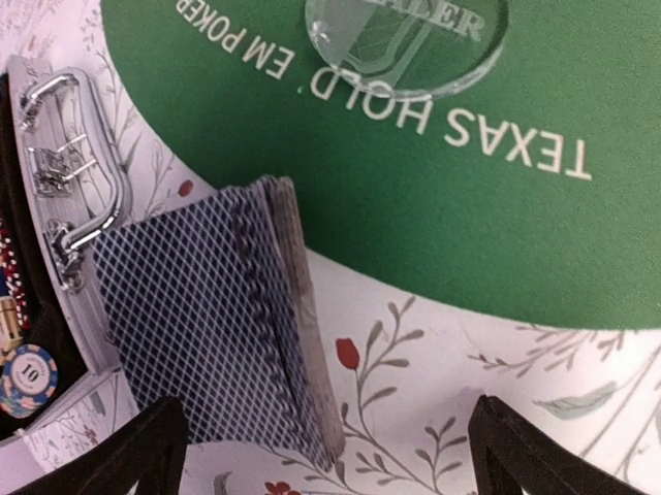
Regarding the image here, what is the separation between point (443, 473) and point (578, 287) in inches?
3.06

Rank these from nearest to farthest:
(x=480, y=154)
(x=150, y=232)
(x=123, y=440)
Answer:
(x=123, y=440) < (x=480, y=154) < (x=150, y=232)

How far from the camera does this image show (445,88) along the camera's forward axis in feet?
0.284

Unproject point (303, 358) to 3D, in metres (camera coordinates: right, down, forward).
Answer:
(-0.007, 0.034, 0.099)

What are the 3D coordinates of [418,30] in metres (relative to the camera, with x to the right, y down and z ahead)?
(0.026, -0.060, 0.084)

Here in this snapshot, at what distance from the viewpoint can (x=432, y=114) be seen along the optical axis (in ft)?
0.295

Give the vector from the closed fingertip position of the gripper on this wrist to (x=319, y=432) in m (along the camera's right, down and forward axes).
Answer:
(-0.003, 0.009, 0.008)

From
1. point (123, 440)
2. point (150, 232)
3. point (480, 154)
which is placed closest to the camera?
point (123, 440)

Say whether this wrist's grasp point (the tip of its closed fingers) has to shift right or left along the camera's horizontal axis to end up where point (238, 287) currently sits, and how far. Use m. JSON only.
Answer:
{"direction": "left", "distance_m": 0.027}

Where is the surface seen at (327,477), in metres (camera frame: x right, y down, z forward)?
(0.000, 0.093, 0.118)

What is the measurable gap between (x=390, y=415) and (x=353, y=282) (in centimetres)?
4.7

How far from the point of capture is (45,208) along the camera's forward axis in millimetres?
127

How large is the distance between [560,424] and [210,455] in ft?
0.484

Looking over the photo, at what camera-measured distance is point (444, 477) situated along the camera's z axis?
0.331ft

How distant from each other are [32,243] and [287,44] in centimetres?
13.8

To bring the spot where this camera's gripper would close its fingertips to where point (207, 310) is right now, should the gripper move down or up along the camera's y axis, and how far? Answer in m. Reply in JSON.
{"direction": "up", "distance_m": 0.030}

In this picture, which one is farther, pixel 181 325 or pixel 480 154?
pixel 181 325

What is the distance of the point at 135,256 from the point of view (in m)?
0.108

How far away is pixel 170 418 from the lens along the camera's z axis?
0.278 ft

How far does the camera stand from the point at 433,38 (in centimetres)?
8.4

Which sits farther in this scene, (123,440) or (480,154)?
(480,154)

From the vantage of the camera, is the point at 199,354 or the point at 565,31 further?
the point at 199,354

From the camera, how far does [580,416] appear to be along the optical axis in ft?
0.272

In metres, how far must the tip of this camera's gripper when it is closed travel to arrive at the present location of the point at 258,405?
0.026

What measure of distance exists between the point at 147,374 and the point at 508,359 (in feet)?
0.389

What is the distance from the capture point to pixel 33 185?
0.409ft

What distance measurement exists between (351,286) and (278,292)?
0.023 metres
